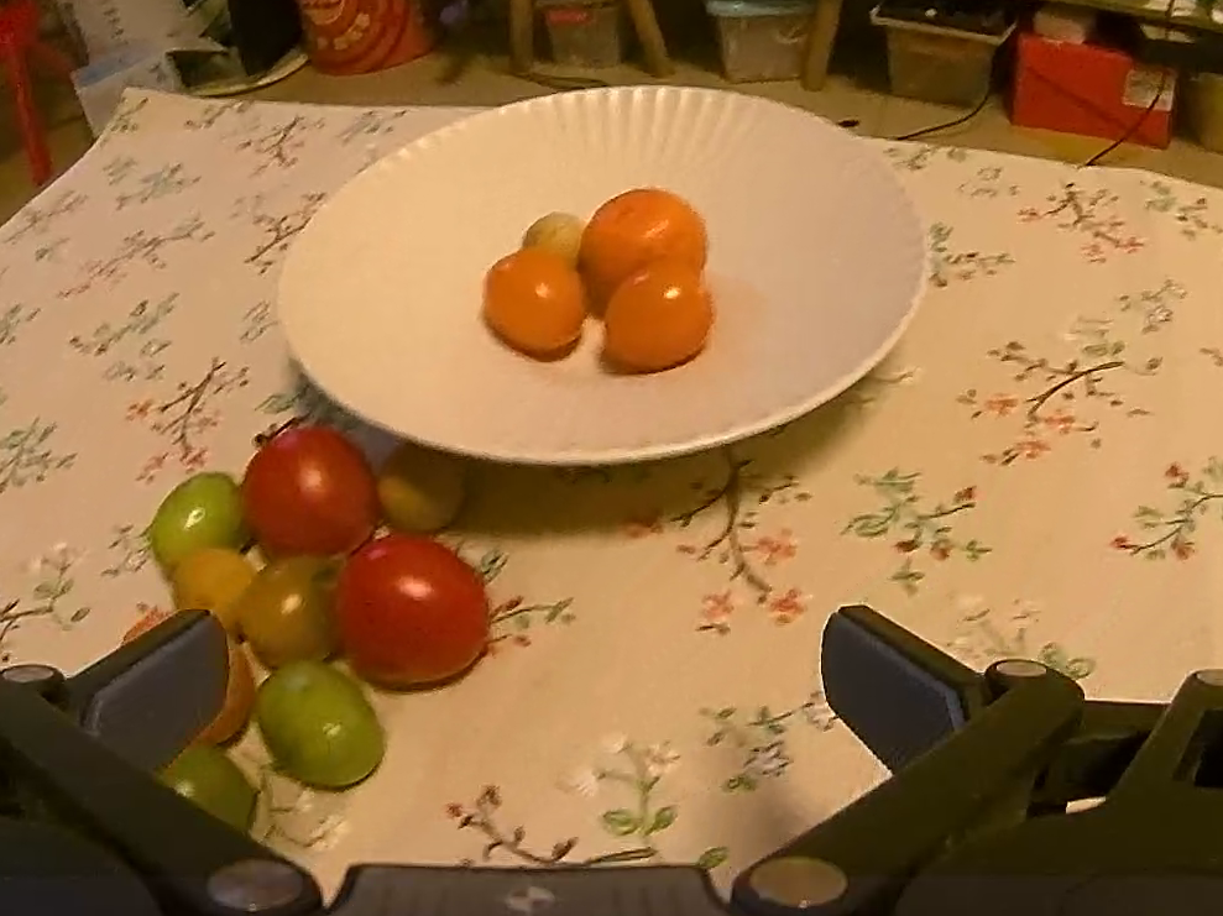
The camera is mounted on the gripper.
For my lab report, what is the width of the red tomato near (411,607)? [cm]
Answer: Just about 3.7 cm.
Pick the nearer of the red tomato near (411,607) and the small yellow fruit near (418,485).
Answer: The red tomato is the nearer one.
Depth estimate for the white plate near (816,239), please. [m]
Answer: That's 0.294 m.
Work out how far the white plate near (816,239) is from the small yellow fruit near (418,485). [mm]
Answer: Looks like 155 mm.
